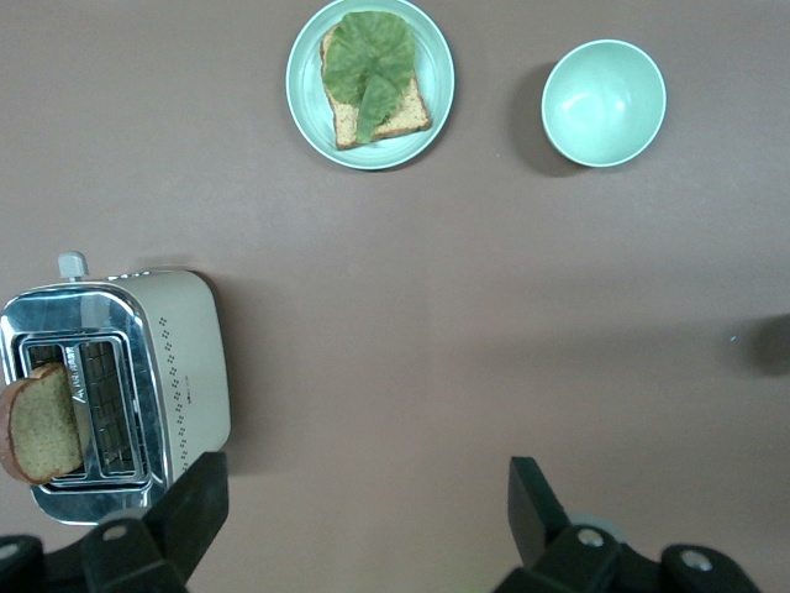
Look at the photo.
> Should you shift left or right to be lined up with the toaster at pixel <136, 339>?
left
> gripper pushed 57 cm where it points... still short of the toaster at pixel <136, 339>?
no
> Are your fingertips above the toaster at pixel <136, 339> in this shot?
no
